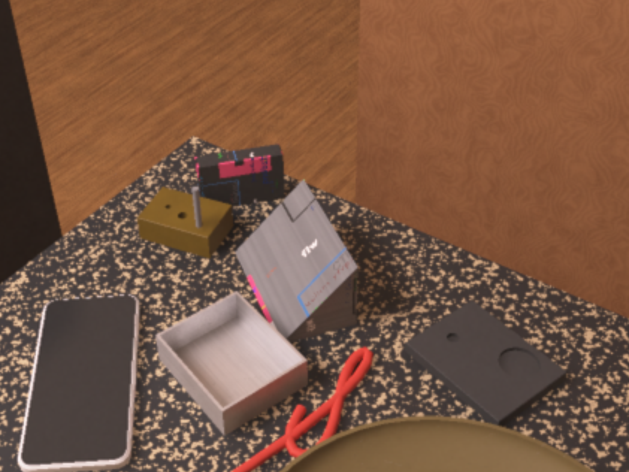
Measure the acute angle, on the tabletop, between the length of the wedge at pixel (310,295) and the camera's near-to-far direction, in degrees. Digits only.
21
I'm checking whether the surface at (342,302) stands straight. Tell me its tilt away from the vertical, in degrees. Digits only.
0
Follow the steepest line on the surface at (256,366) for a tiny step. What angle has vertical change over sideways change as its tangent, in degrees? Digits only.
0
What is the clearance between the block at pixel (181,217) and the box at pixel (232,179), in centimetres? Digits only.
0.5
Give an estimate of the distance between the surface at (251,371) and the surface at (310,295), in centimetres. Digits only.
6.7
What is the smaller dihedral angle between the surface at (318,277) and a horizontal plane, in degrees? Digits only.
44
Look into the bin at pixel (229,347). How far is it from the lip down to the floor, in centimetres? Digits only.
2.2
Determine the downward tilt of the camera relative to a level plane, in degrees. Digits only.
42
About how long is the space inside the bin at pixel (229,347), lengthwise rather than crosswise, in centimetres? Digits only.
7.6
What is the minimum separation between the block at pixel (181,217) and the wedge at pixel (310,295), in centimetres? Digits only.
1.5
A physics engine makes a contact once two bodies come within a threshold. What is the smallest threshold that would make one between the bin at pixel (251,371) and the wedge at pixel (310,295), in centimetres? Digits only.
0.6
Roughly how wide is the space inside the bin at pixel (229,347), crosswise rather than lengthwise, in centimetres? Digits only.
6.3
